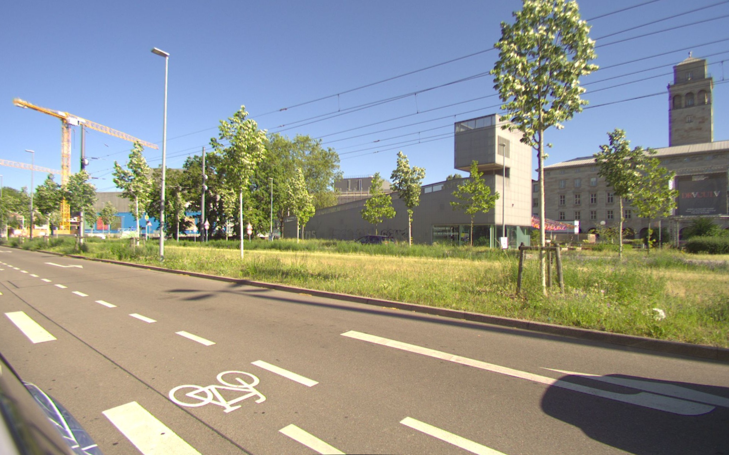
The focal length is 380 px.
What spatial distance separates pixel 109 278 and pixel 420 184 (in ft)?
51.3

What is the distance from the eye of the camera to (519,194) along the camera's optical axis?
42.0m

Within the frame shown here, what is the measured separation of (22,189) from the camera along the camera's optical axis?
40276 millimetres

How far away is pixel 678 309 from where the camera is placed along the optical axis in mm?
5621

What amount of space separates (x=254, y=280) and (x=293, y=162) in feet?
222

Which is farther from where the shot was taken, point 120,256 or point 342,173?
point 342,173

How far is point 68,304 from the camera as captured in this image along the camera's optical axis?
26.0 ft

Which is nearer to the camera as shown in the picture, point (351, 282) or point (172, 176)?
point (351, 282)

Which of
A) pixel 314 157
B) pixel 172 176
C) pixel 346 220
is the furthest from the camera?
pixel 314 157

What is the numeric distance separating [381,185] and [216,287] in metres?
32.8

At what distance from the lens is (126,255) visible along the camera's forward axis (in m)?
18.3

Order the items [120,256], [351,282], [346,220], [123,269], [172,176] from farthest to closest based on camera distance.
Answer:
[172,176]
[346,220]
[120,256]
[123,269]
[351,282]

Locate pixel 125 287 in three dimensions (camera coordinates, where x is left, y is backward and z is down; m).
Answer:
(6.25, -10.15, 1.61)

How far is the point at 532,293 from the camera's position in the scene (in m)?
7.13

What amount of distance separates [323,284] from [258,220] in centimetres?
5067

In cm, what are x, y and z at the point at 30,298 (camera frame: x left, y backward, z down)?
(760, -878, 162)

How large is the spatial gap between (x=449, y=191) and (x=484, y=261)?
84.3ft

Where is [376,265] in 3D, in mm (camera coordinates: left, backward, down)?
(-702, -14681, 1481)

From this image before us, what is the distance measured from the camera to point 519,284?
7127mm

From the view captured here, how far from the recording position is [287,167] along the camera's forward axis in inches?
2672

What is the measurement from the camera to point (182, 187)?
68.7 meters

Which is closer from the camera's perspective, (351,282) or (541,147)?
(541,147)

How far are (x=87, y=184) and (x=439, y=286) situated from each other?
28.0 metres
